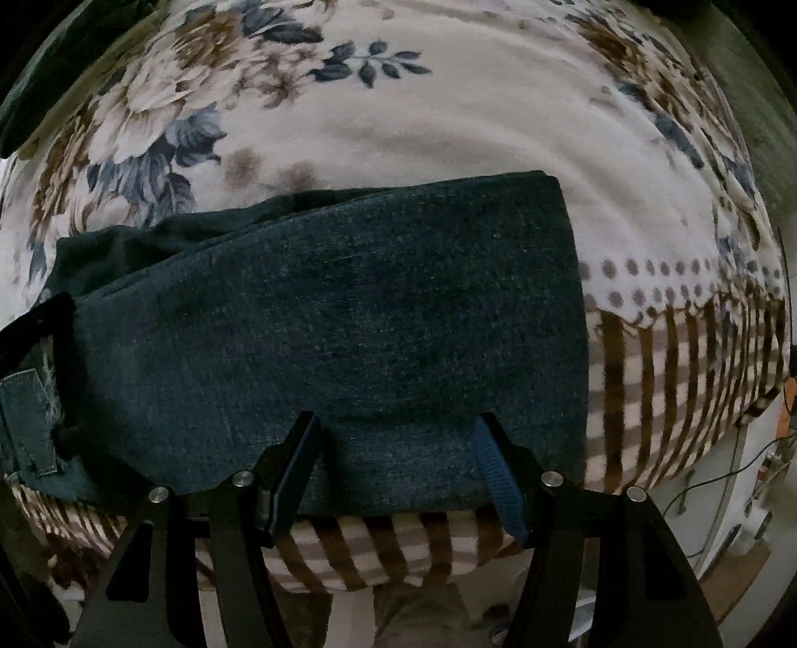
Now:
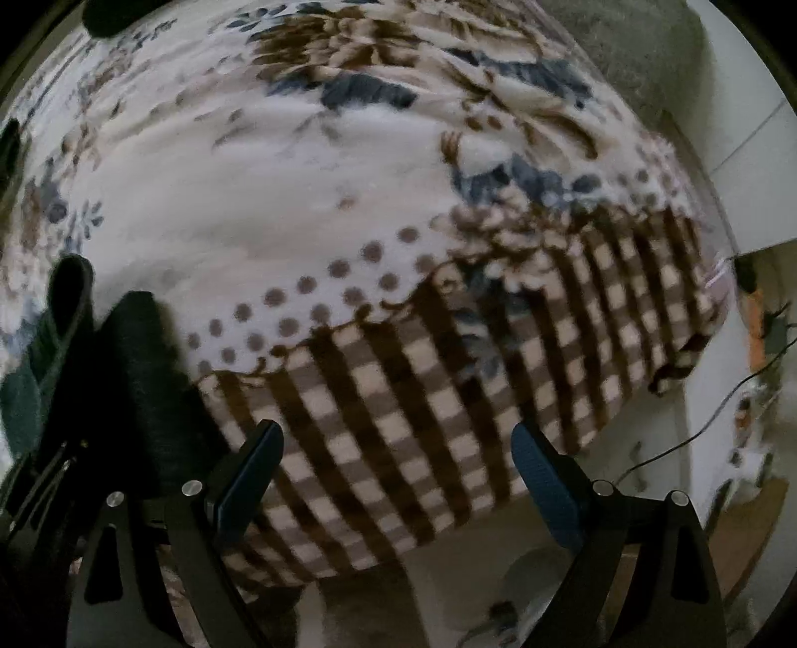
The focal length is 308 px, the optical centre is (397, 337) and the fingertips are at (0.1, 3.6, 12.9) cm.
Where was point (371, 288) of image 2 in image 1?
[691, 290]
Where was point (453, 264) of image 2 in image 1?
[718, 294]
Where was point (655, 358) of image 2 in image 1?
[755, 394]
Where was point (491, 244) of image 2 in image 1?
[728, 288]
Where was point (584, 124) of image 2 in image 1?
[759, 226]
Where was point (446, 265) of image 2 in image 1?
[716, 293]
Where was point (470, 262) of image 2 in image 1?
[722, 296]
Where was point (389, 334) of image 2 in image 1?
[695, 326]
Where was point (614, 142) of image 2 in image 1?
[769, 245]
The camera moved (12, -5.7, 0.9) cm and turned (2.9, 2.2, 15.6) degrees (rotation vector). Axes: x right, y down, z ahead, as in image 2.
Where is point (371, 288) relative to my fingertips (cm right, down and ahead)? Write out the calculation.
Same point in image 1: (691, 290)
Lens distortion: too large to triangulate
Depth ≈ 14.6 cm
Right of the camera = (x - centre x) × depth / focal length = (371 - 397) × 14.6 / 308 = -1.2 cm
Down from the camera = (y - centre y) × depth / focal length = (288 - 337) × 14.6 / 308 = -2.3 cm
From the fingertips = (right, down, depth) - fingertips = (-1.2, -2.3, 14.6) - (0.1, 3.6, 12.9) = (-1.3, -5.9, 1.7) cm
Between the fingers? no
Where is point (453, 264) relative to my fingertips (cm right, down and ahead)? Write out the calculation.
Same point in image 1: (718, 294)
Lens distortion: too large to triangulate
Depth ≈ 15.0 cm
Right of the camera ≈ 2.8 cm
Down from the camera ≈ -3.7 cm
From the fingertips = (right, down, depth) - fingertips = (2.8, -3.7, 15.0) - (0.1, 3.6, 12.9) = (2.7, -7.3, 2.1) cm
Between the fingers? no
